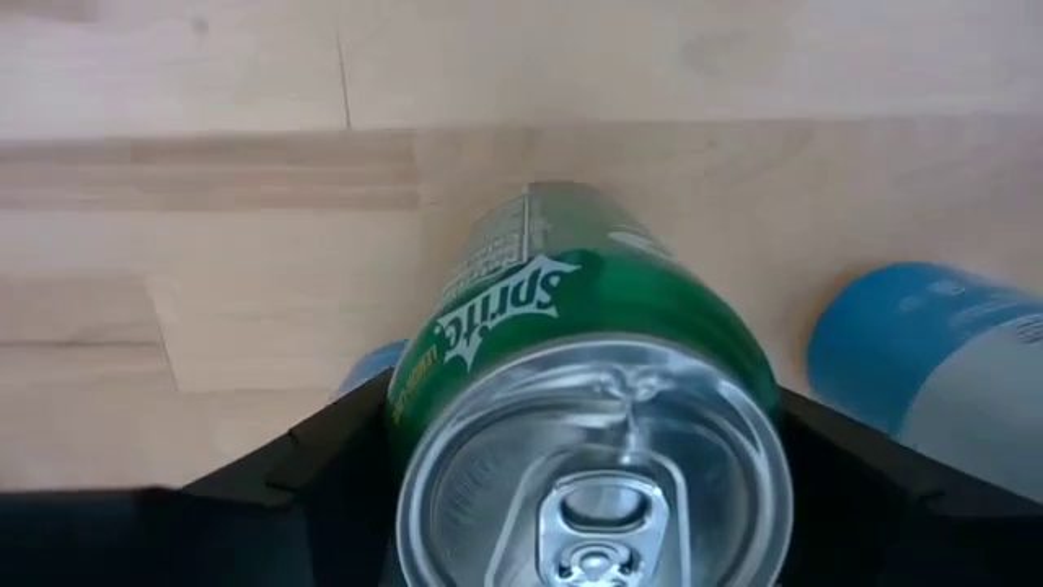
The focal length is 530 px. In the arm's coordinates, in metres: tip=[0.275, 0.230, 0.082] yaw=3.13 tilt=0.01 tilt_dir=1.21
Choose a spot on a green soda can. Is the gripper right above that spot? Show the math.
Green soda can: pixel (584, 392)
Where the gripper would land: (575, 385)
Error right in the picture ≈ -0.002 m
Error up in the picture ≈ 0.019 m
Picture right, in the arm's axes = (cos(yaw), sin(yaw)) = (cos(3.13), sin(3.13)) = (-1.000, 0.012)
Picture up, in the arm's axes = (-sin(yaw), cos(yaw)) = (-0.012, -1.000)
Move = error right · picture right + error up · picture up = -0.002 · (-1.000, 0.012) + 0.019 · (-0.012, -1.000) = (0.002, -0.019) m
Target = tip + move = (0.275, 0.230) + (0.002, -0.019) = (0.277, 0.211) m
Distance to move = √(0.002² + (-0.019)²) = 0.019 m
Lined up (within 0.02 m)? 0.019 < 0.02, so yes
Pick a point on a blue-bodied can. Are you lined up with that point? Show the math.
Blue-bodied can: pixel (924, 348)
Where the gripper would land: (575, 385)
Error right in the picture ≈ 0.099 m
Error up in the picture ≈ -0.008 m (measured in the arm's xy plane; from this camera angle, the point appears above the landing spot)
Picture right, in the arm's axes = (cos(yaw), sin(yaw)) = (cos(3.13), sin(3.13)) = (-1.000, 0.012)
Picture up, in the arm's axes = (-sin(yaw), cos(yaw)) = (-0.012, -1.000)
Move = error right · picture right + error up · picture up = 0.099 · (-1.000, 0.012) + (-0.008) · (-0.012, -1.000) = (-0.099, 0.009) m
Target = tip + move = (0.275, 0.230) + (-0.099, 0.009) = (0.176, 0.239) m
Distance to move = √((-0.099)² + 0.009²) = 0.099 m
Lined up (within 0.02 m)? 0.099 ≥ 0.02, so no
